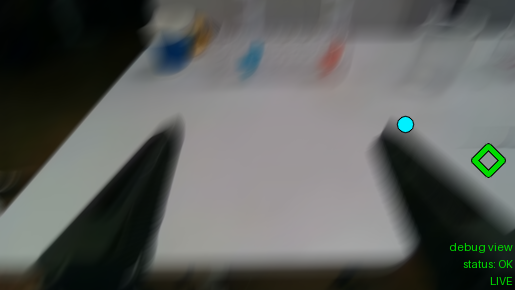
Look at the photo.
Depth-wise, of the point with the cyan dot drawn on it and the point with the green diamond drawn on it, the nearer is the point with the green diamond drawn on it.
